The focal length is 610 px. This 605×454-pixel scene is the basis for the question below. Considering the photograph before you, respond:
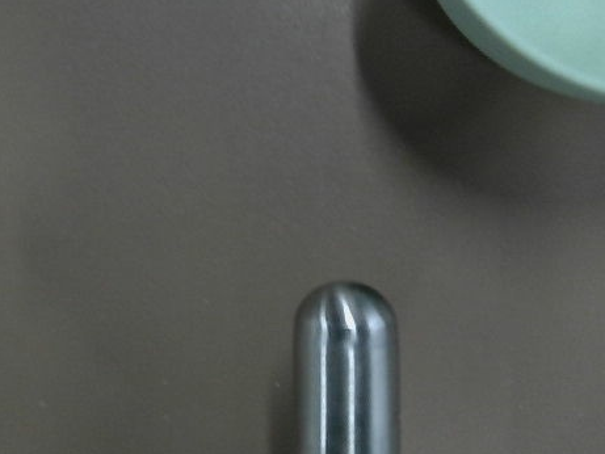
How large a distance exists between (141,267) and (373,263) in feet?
0.250

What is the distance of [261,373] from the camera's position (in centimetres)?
19.9

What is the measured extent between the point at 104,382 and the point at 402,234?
10.9 centimetres

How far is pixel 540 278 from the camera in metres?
0.203

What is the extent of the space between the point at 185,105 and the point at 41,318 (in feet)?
0.276

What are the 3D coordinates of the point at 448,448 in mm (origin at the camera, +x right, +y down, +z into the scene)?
(48, 72, 202)

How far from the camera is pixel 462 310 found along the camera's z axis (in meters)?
0.202

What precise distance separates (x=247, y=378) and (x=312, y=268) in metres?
0.042

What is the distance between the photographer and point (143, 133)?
7.83 inches

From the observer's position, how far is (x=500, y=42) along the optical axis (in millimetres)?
148

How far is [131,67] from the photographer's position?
199mm

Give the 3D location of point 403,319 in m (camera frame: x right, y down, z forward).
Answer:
(0.033, 0.030, 0.202)

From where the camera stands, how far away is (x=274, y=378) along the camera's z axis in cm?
19.9

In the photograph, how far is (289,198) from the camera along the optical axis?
0.200 m

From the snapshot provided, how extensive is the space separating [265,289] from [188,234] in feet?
0.102

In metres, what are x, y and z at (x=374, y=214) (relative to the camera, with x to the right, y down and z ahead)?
(0.024, -0.004, 0.201)

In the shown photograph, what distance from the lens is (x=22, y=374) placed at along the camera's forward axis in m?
0.198

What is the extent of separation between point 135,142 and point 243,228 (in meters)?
0.046
